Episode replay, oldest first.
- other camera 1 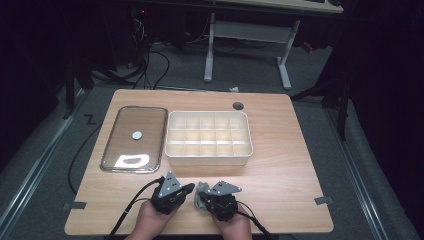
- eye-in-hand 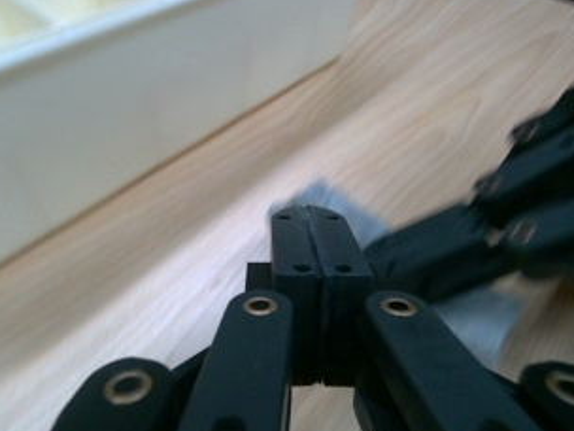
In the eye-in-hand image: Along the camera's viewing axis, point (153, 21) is 0.141 meters out.
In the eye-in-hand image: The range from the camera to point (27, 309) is 0.143 meters.
